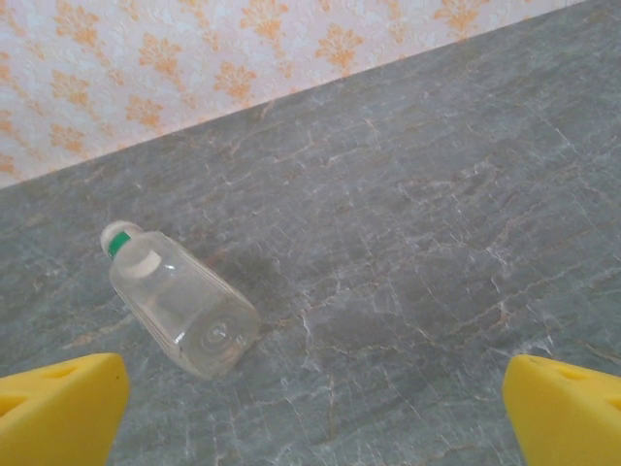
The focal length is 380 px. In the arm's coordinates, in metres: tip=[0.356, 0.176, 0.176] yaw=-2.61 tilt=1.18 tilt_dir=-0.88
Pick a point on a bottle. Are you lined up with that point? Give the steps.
Bottle: pixel (201, 320)
Where the gripper would land if lowered straight down: below the image
Error right in the image: about -0.113 m
Error up in the image: about 0.078 m
Image right, in the arm's axes = (cos(yaw), sin(yaw)) = (cos(-2.61), sin(-2.61)) = (-0.862, -0.507)
Image up, in the arm's axes = (-sin(yaw), cos(yaw)) = (0.507, -0.862)
Move = error right * image right + error up * image up = -0.113 * (-0.862, -0.507) + 0.078 * (0.507, -0.862) = (0.137, -0.010) m
New position = tip + move = (0.356, 0.176) + (0.137, -0.010) = (0.493, 0.166) m
Length of the move = sqrt(0.137^2 + (-0.010)^2) = 0.137 m
Lined up (within 0.02 m)? 0.137 >= 0.02, so no
